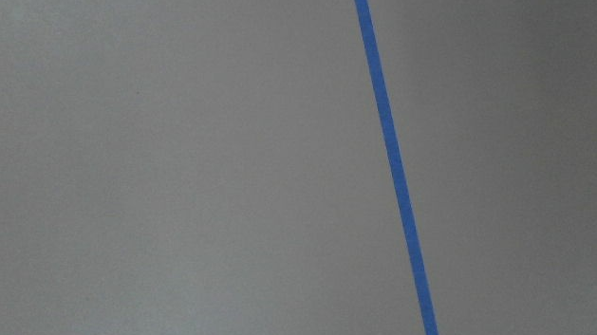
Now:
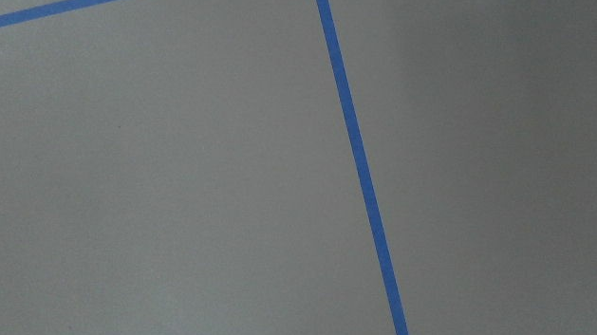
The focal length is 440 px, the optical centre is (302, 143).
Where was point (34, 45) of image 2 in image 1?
[50, 5]
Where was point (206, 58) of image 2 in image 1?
[228, 20]
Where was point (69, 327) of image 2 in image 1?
[87, 298]
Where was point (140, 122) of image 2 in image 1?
[160, 88]
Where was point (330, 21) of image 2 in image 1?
out of view
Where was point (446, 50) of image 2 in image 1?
[485, 14]
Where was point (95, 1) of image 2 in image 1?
out of view
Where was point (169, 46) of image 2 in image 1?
[190, 8]
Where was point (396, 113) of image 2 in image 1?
[429, 81]
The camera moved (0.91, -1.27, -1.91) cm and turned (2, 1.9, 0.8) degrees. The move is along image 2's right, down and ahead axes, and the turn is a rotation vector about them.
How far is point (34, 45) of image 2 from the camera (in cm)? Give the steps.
Match in image 1: (50, 5)
Lens distortion: small
With the camera's turn undone = (50, 5) rotated by (-2, -1.9, -0.8) degrees = (31, 23)
Disparity in y = 23 − 45 = -22 px
Pixels from centre = 23 − 143 = -120 px
Depth = (focal length × move down − pixels from centre × move ahead) / disparity = (440 × (-1.27) − (-120) × (-1.91)) / (-22) = (-558.8 − 229.2) / (-22) = -788 / (-22) = 35.8 cm
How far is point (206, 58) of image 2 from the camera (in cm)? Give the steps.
Match in image 1: (228, 20)
Lens distortion: small
With the camera's turn undone = (228, 20) rotated by (-2, -1.9, -0.8) degrees = (212, 37)
Disparity in y = 37 − 58 = -21 px
Pixels from centre = 37 − 143 = -106 px
Depth = (focal length × move down − pixels from centre × move ahead) / disparity = (440 × (-1.27) − (-106) × (-1.91)) / (-21) = (-558.8 − 202.46) / (-21) = -761.26 / (-21) = 36.3 cm
